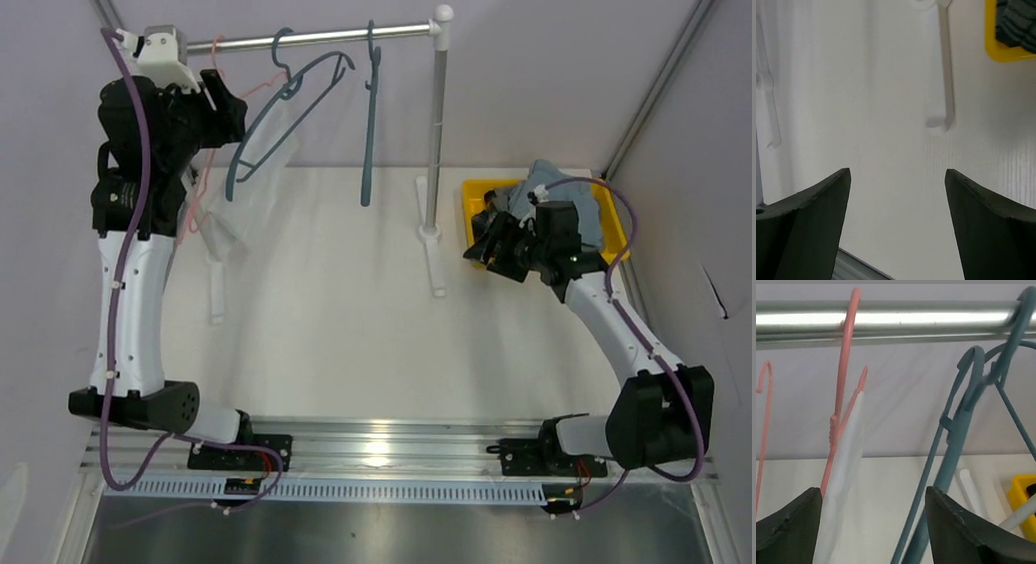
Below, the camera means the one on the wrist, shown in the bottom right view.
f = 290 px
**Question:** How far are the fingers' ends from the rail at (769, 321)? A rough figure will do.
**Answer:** 0.09 m

